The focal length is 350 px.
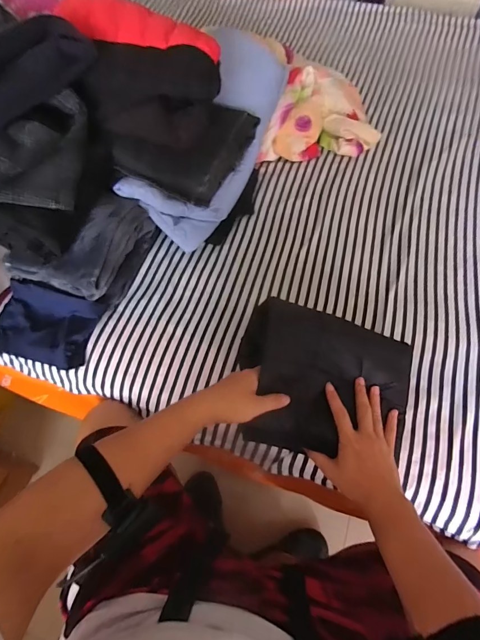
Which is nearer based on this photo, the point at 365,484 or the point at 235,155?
the point at 365,484

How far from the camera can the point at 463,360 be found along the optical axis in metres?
0.666

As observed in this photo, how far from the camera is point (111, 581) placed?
16.34 inches

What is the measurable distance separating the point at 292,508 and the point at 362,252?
0.672m

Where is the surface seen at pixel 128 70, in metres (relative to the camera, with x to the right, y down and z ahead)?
(-0.200, -0.445, 0.609)

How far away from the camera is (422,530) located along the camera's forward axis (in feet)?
1.348

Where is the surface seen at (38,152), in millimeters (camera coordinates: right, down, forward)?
(-319, -264, 530)

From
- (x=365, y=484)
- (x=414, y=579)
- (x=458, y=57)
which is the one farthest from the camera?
(x=458, y=57)

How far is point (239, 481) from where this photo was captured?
3.220 feet

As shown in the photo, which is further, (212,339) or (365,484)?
(212,339)

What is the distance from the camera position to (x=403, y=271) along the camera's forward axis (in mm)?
760

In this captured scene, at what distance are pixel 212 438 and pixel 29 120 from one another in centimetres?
61.3

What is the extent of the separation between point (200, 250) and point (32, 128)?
38.4 cm

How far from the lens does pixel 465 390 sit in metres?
0.641

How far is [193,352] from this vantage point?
668mm

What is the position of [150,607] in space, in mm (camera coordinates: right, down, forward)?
(-101, 320, 383)

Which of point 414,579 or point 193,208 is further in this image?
point 193,208

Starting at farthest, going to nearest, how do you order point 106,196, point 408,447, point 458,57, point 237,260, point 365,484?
point 458,57 → point 237,260 → point 106,196 → point 408,447 → point 365,484

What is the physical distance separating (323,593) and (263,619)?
12.5 centimetres

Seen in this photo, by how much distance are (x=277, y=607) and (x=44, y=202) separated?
2.143 ft

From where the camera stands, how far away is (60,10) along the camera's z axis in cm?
57.3

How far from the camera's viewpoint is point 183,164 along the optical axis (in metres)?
0.652

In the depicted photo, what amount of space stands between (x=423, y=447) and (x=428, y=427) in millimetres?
36
